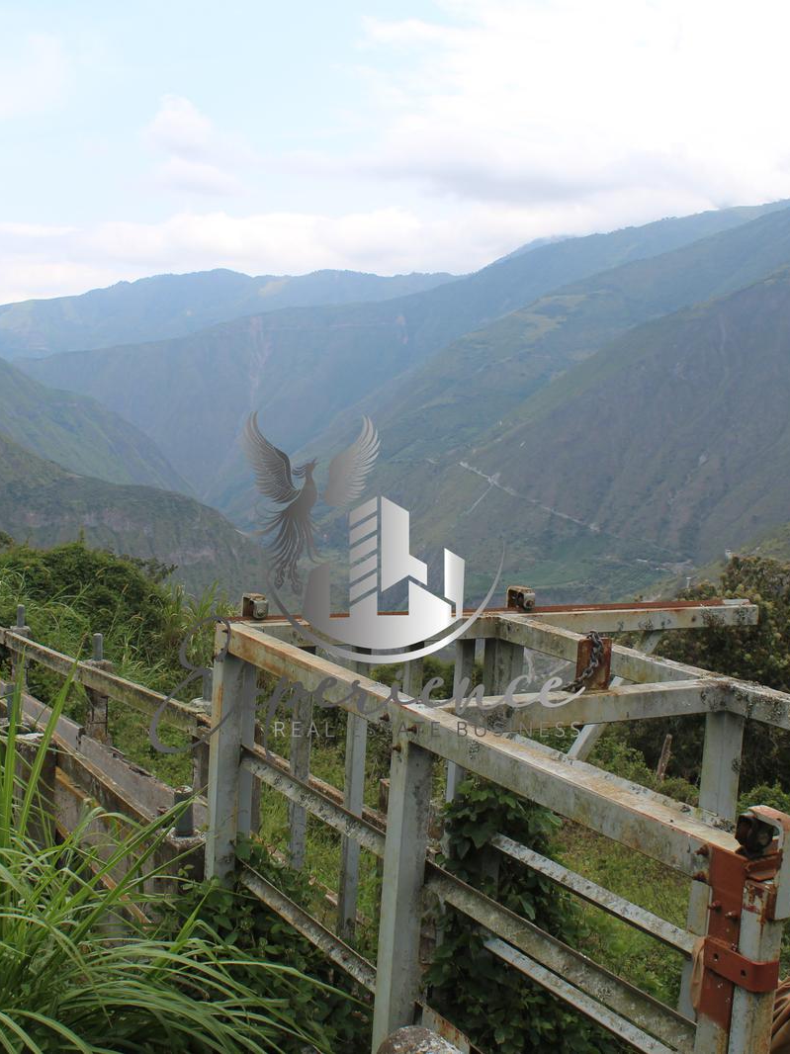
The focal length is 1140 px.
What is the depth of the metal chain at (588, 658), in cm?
314.1
